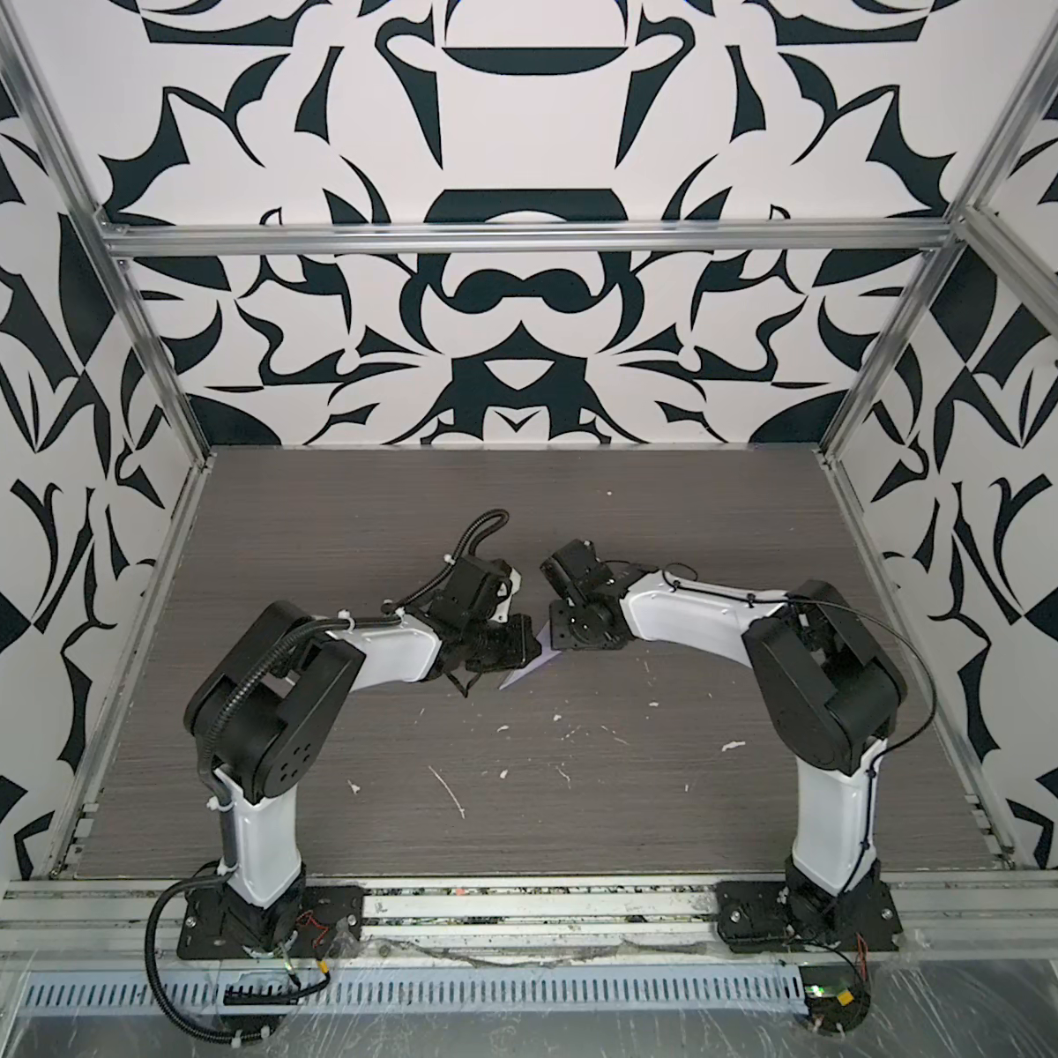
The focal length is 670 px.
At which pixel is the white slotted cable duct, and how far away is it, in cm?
(55, 994), 71.0 cm
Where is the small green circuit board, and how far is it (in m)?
(838, 998), 0.716 m
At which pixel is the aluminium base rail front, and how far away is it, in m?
(1029, 923), 0.774 m
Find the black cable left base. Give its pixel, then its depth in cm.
(218, 867), 58.9 cm
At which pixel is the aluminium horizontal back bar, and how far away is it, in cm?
(120, 238), 94.0 cm
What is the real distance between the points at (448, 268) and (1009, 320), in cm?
76.6
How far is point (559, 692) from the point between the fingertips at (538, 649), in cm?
6.6
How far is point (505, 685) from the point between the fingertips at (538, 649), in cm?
6.9
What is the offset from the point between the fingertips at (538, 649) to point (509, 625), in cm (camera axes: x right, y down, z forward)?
-4.4, -4.8, -8.4
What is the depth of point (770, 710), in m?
0.543
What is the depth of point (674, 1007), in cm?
70.8
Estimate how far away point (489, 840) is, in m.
0.816
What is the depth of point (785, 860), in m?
0.675
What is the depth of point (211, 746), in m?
0.503
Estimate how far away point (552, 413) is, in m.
1.241
